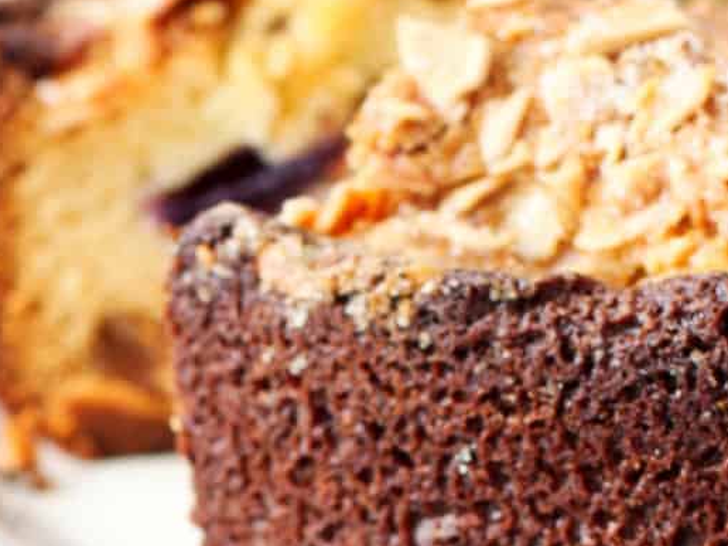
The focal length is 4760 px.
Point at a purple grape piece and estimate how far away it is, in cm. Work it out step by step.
Position in the image: (248, 180)
Edges: (150, 211), (341, 150)
Size in pixels = sqrt((341 - 150)^2 + (211 - 150)^2) = 201 px
Physical size ≈ 2.7 cm
Distance from the camera = focal length * physical size / size in pixels = 4760 * 2.7 / 201 = 63.9 cm
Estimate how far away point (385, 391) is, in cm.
53.5
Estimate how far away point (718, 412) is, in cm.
51.6
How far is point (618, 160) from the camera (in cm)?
52.9
